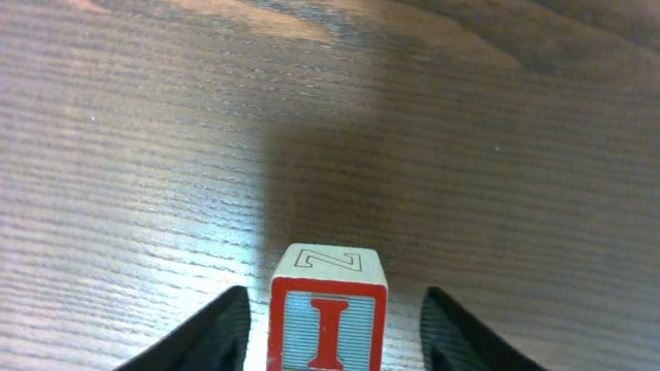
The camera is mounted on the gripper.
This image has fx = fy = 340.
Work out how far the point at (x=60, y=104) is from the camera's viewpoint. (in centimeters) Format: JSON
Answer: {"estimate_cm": 11.3}
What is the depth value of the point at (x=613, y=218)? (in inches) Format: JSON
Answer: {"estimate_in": 4.4}
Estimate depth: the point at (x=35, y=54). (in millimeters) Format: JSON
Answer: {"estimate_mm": 112}
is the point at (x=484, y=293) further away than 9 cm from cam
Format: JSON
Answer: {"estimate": true}
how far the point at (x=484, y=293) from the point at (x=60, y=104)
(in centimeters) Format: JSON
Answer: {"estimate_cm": 15.9}
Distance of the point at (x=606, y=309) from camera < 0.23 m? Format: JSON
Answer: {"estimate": true}
